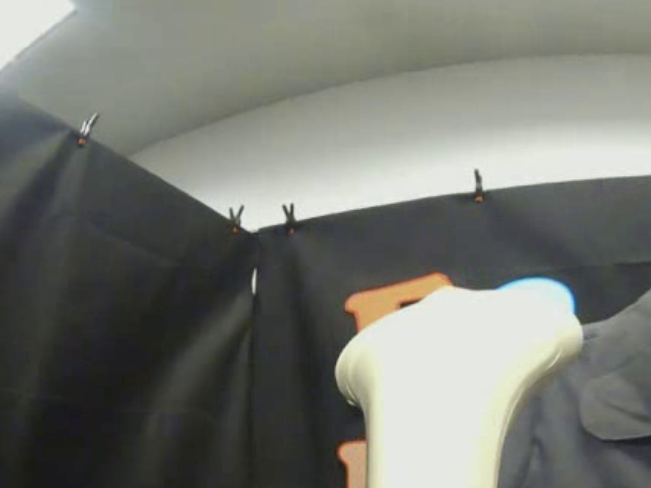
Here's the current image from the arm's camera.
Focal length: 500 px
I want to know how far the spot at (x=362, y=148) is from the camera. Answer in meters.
2.331
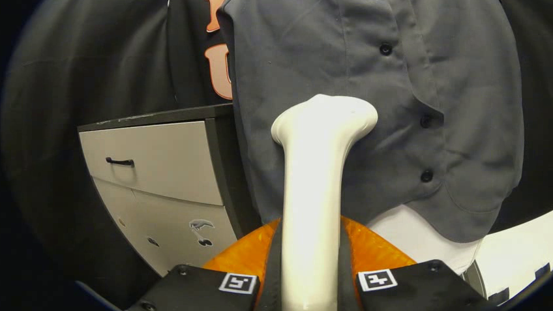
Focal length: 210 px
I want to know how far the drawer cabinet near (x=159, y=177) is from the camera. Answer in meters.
0.356
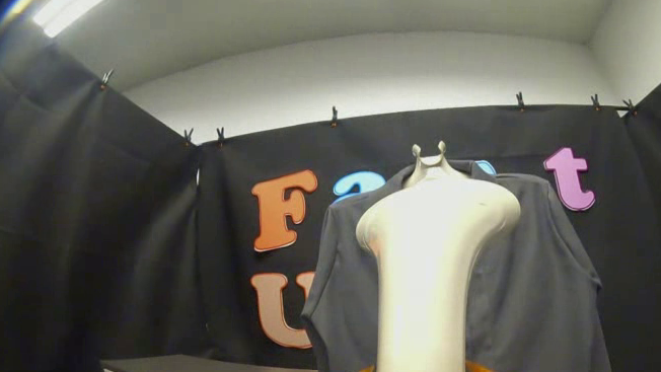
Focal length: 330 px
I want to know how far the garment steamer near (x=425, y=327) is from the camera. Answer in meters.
0.108
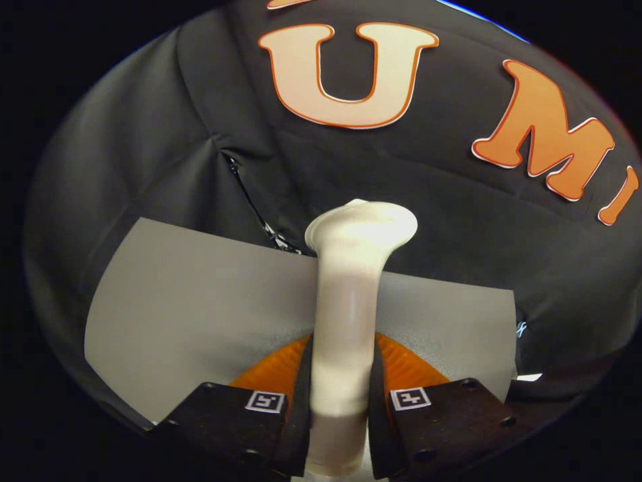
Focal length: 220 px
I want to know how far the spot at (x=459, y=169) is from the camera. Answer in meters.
0.388
